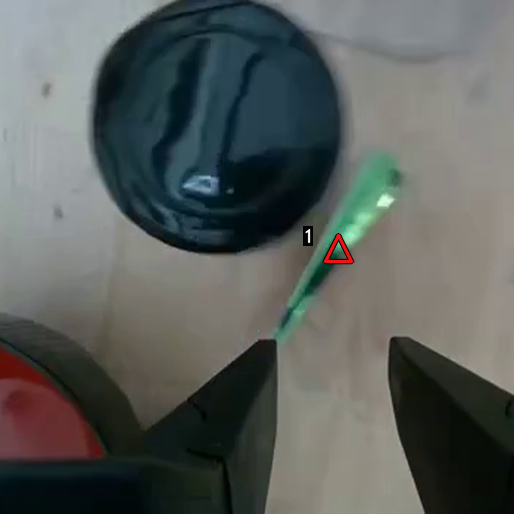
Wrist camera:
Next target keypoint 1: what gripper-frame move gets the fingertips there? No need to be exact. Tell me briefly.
0 inches to the right, 0 inches up and 3 inches forward from the fingertips.
